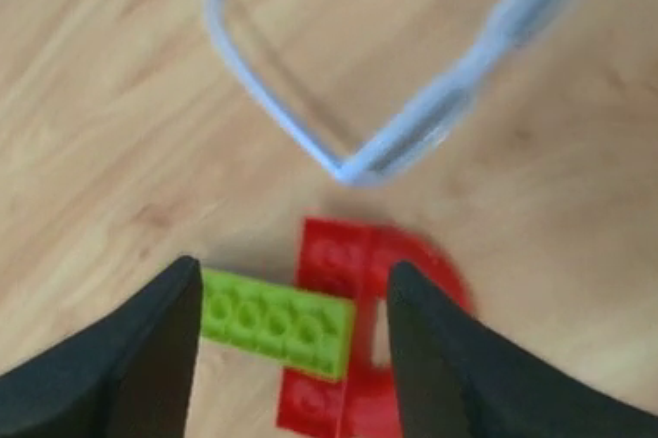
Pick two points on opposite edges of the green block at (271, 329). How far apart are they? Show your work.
Physical span: about 3.2 cm
Opposite edges: (266, 356), (281, 287)
Span in pixels = sqrt((281 - 266)^2 + (356 - 287)^2) = 71 px
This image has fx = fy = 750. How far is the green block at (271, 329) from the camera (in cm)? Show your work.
Distance from the camera = focal length * physical span / span in pixels = 750 * 3.2 / 71 = 33.8 cm
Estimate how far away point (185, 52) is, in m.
0.401
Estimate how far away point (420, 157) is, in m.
0.328
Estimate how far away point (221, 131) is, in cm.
38.5
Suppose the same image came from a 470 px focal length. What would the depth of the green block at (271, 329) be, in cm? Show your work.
Distance from the camera = focal length * physical span / span in pixels = 470 * 3.2 / 71 = 21.2 cm
